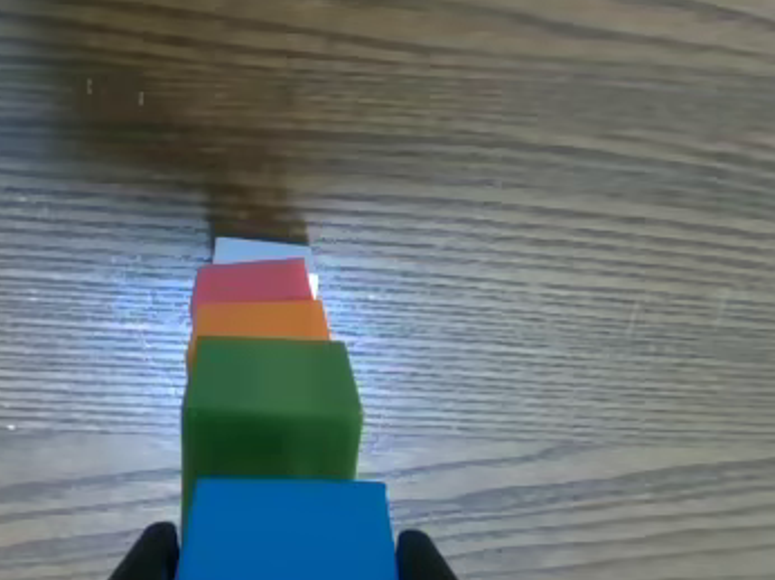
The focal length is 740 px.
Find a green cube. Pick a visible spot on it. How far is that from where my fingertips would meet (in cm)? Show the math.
Where the fingertips would meet: at (285, 568), depth ≈ 9.9 cm
Green cube: at (269, 404), depth ≈ 10.5 cm
Forward = object depth − fingertip depth = 10.5 − 9.9 = 0.6 cm
Right of the fingertips ≈ -0.2 cm
Down from the fingertips ≈ -2.2 cm
Distance = √(forward² + right² + down²) = √(0.6² + (-0.2)² + (-2.2)²) = 2.3 cm
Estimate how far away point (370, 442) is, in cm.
22.6
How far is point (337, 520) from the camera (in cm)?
9.0
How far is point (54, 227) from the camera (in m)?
0.196
